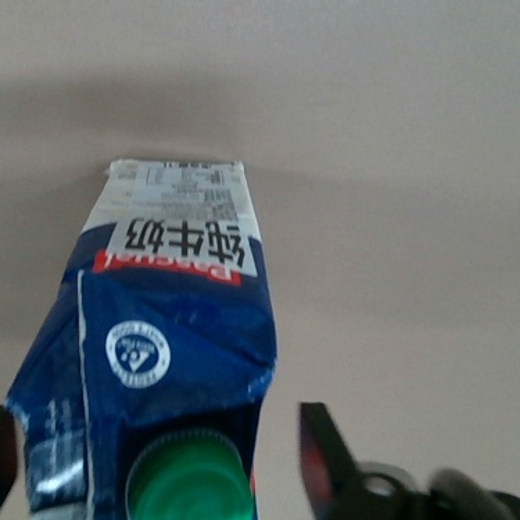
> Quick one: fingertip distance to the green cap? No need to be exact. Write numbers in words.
Four centimetres
